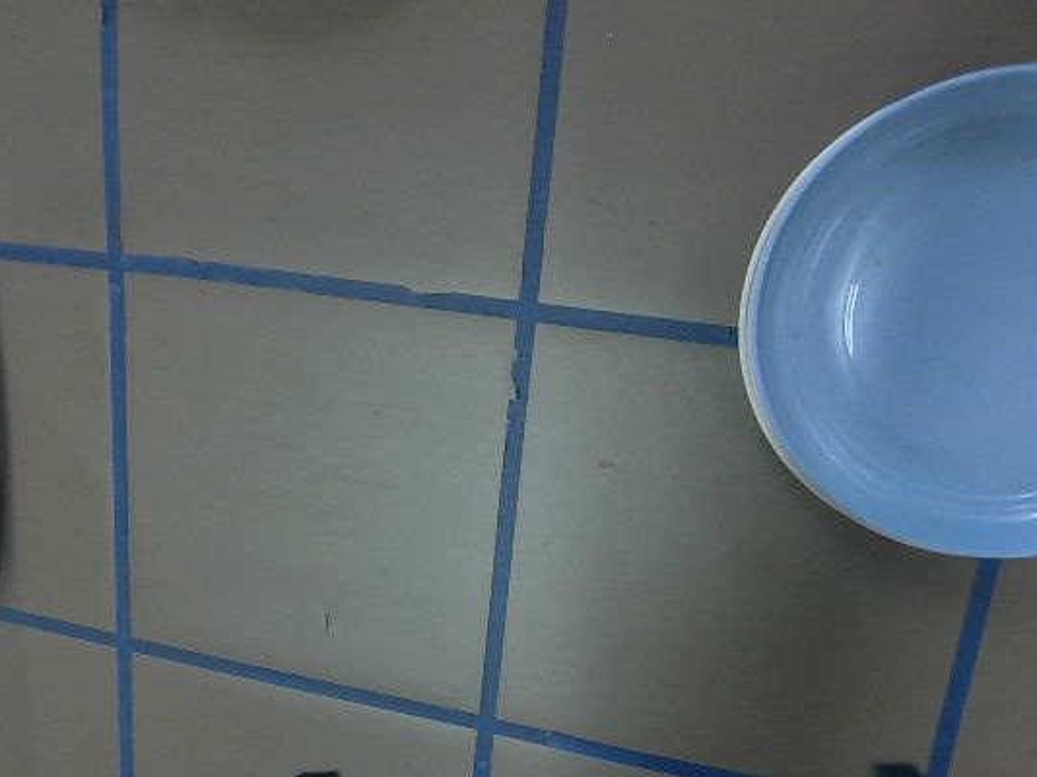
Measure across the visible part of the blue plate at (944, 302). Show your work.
True size ≈ 19.9 cm
Edges: (942, 84), (942, 550)
Apparent size = 550 − 84 = 466 px
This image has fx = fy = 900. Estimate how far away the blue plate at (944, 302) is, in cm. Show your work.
Depth = focal length × true size ÷ apparent size = 900 × 19.9 ÷ 466 = 38.4 cm
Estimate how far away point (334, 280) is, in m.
0.481
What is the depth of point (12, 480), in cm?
56.7
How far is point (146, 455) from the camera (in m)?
0.537
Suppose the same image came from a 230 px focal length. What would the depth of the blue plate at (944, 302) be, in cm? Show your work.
Depth = focal length × true size ÷ apparent size = 230 × 19.9 ÷ 466 = 9.8 cm
